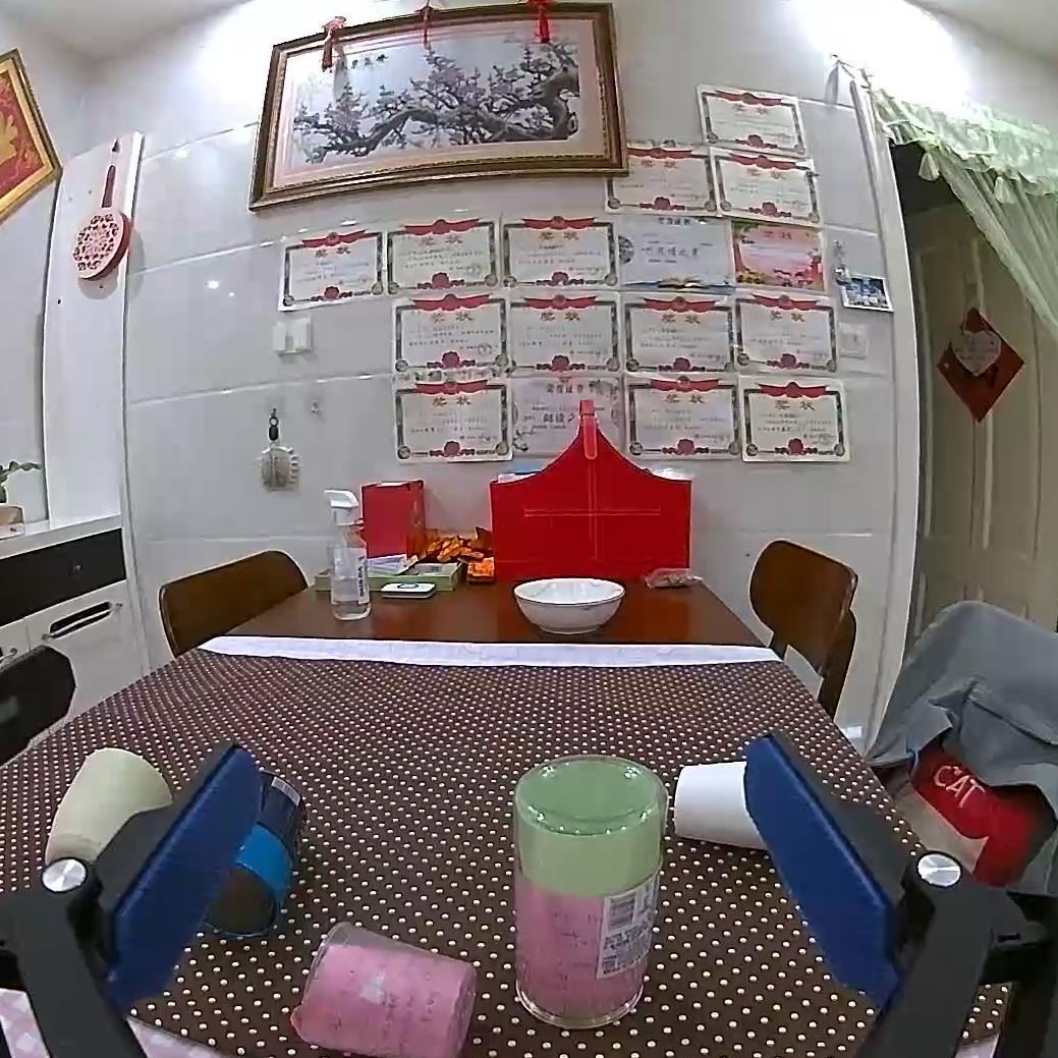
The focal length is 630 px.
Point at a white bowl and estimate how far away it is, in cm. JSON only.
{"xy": [540, 603], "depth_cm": 91.7}
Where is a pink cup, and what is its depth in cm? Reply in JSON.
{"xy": [382, 998], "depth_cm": 22.2}
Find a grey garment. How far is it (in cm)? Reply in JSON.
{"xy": [1026, 709], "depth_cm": 49.9}
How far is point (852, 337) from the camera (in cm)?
130.7
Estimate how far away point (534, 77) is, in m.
1.245
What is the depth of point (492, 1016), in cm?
26.2
